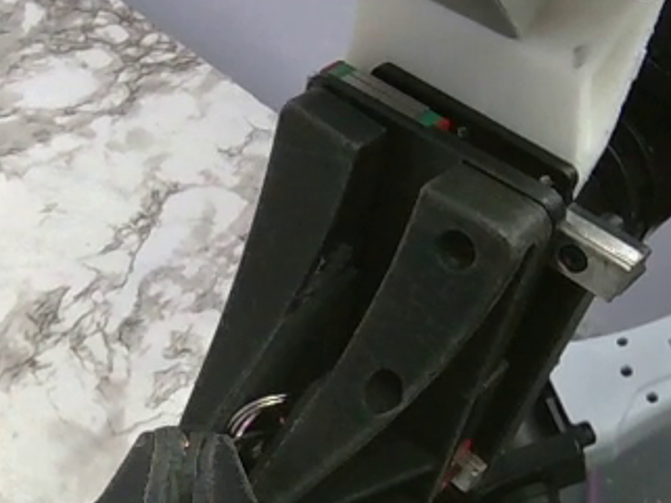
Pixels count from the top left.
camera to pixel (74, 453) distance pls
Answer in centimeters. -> Pixel (74, 453) sits about 46.0 centimeters away.
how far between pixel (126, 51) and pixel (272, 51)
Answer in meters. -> ~0.131 meters
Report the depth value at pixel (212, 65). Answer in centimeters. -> That's 78.1 centimeters.
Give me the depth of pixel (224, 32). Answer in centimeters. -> It's 76.3 centimeters away.
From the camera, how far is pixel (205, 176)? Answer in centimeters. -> 66.1 centimeters.
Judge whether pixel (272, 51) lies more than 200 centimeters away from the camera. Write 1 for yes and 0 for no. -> 0
